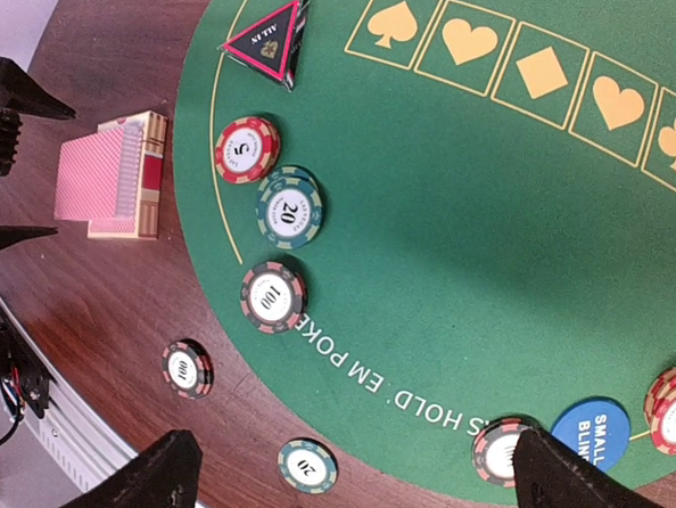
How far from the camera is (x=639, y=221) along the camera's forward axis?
15.6 centimetres

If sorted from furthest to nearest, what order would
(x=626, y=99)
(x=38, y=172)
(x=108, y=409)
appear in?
(x=38, y=172) > (x=108, y=409) > (x=626, y=99)

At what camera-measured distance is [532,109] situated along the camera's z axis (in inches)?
6.89

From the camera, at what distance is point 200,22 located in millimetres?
249

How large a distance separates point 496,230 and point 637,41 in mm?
147

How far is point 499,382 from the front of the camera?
0.593 feet

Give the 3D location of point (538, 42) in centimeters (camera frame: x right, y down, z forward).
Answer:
(11.1, -11.8, 17.2)

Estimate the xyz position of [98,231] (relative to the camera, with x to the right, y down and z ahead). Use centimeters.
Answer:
(-18.2, -1.7, 25.5)

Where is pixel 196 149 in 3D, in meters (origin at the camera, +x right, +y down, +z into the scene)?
(-0.097, -0.070, 0.244)

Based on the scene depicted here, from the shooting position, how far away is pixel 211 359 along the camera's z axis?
0.242 m

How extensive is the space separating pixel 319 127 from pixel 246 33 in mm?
88

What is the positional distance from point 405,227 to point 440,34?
0.373 feet

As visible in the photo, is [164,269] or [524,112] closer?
[524,112]

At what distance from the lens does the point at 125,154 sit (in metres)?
0.233

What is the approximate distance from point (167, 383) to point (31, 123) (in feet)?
1.174

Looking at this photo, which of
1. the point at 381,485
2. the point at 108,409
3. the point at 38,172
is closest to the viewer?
the point at 381,485

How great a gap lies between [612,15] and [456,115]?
0.123 metres

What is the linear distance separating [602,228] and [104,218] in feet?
0.989

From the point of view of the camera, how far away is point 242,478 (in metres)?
0.235

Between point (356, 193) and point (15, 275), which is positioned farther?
point (15, 275)

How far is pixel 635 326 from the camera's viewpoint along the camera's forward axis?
15.6cm

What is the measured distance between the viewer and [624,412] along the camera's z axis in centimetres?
15.3

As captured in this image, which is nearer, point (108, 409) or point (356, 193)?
point (356, 193)
